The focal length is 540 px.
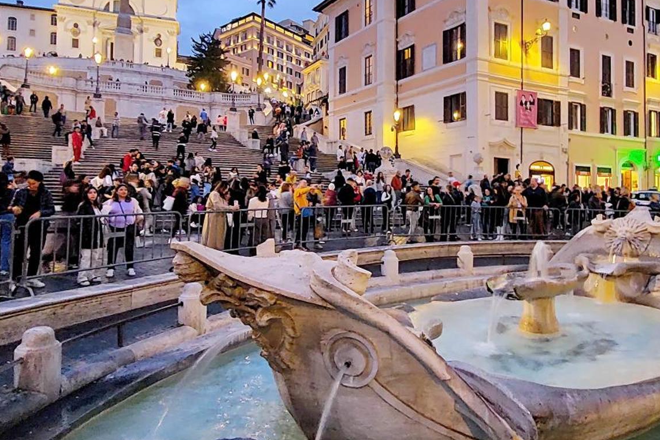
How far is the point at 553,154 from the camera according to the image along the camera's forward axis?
28.8 metres

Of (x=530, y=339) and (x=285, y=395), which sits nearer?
(x=285, y=395)

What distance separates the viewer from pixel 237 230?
37.1ft

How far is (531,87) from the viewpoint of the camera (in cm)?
2831

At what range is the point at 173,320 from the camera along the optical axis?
7204mm

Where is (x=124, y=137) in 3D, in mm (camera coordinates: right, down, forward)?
(-11343, -4632, 31905)

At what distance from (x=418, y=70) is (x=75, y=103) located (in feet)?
111

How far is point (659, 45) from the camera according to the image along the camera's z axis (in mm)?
33532

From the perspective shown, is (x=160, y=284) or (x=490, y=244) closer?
(x=160, y=284)

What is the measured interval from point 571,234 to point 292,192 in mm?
8715

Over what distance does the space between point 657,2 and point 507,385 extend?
39430 mm

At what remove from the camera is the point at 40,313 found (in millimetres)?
6863

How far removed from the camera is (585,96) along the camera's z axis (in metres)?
30.3

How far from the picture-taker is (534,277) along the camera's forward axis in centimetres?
542

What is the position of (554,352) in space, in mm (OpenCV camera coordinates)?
(2202, 1294, 5111)

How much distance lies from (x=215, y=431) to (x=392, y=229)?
1156cm

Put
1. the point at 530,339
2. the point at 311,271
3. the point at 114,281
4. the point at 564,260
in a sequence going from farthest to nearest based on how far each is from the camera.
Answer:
the point at 114,281, the point at 564,260, the point at 530,339, the point at 311,271

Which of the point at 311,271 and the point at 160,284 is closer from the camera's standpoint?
the point at 311,271

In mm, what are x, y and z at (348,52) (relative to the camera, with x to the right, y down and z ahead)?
(1343, -11279, 36492)

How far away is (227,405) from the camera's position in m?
4.80

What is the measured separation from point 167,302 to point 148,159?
54.2 ft

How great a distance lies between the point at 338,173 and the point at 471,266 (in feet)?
20.3

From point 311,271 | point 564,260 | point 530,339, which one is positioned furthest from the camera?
point 564,260
